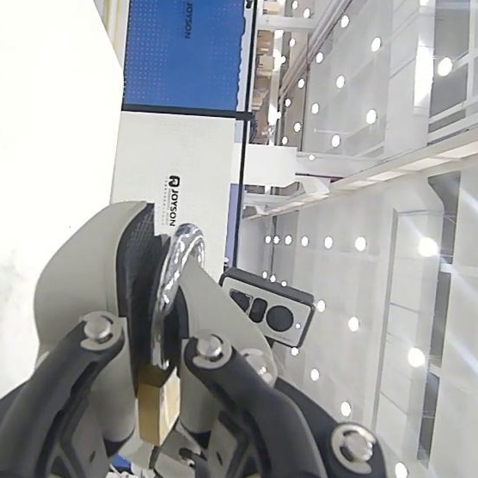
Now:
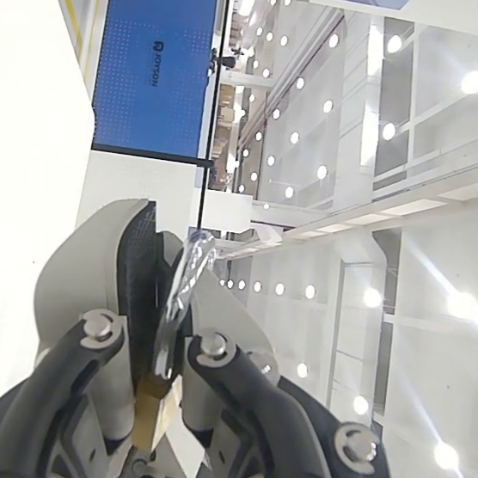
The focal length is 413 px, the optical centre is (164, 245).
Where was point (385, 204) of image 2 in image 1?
[441, 147]
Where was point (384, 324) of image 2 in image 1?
[441, 274]
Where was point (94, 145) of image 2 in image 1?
[125, 106]
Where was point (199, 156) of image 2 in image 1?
[238, 108]
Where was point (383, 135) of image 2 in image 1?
[439, 71]
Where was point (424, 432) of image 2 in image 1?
out of view
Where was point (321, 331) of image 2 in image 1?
[373, 284]
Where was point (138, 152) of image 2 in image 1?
[173, 109]
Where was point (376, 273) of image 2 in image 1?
[433, 221]
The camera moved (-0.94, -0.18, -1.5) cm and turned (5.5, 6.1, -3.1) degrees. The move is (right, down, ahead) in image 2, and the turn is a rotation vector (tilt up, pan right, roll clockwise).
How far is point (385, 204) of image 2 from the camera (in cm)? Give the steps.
In image 1: (441, 147)
Lens distortion: too large to triangulate
Estimated depth ~ 453.1 cm
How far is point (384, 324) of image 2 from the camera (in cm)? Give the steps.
In image 1: (441, 274)
Lens distortion: too large to triangulate
Estimated depth ~ 489.3 cm
